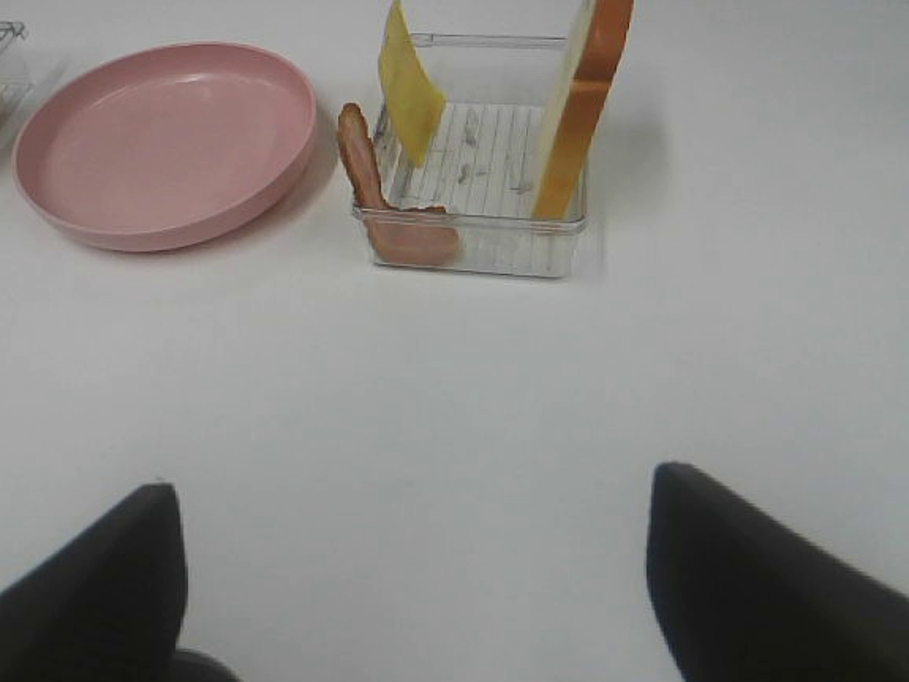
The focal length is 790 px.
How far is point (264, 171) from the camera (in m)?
0.540
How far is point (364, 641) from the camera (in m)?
0.340
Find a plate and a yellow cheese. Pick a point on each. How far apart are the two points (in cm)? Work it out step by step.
Plate: at (173, 144), depth ~ 56.4 cm
Yellow cheese: at (414, 105), depth ~ 54.1 cm
Gap across the image ~ 17.3 cm
Depth gap = 56.4 - 54.1 = 2.3 cm
Total distance = sqrt(gap across the image**2 + depth gap**2) = sqrt(17.3**2 + 2.3**2) = 17.5 cm
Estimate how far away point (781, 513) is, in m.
0.365
